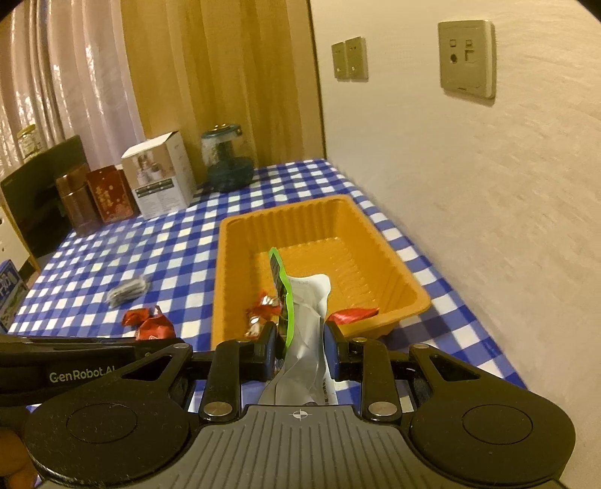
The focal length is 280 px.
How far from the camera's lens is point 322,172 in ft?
2.373

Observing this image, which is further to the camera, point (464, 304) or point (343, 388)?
point (464, 304)

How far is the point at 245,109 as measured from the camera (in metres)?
0.689

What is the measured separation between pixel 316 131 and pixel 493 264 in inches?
25.99

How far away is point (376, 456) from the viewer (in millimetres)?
42

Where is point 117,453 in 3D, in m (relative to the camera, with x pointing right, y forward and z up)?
(-0.035, 0.036, -0.037)

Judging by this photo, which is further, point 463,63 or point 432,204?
point 432,204

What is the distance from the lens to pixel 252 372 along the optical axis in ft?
0.293

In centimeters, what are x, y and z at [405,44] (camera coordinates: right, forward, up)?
(14.8, 28.5, 30.1)

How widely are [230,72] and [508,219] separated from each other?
28.43 inches

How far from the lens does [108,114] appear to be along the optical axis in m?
1.193

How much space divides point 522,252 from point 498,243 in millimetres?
37

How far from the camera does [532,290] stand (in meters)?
0.206

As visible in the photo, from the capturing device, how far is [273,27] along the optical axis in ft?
1.837

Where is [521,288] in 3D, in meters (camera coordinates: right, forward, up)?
(0.230, 0.223, -0.029)

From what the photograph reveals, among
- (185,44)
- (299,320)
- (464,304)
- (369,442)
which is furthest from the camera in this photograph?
(185,44)

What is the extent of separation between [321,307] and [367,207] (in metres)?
0.439

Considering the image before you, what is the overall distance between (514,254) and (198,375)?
0.296m

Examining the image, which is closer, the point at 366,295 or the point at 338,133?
the point at 366,295

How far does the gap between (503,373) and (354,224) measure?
0.957 feet

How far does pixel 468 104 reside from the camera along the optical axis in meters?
0.229

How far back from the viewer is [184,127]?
0.673 meters

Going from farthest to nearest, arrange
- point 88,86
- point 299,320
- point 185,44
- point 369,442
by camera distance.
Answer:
point 88,86 → point 185,44 → point 299,320 → point 369,442
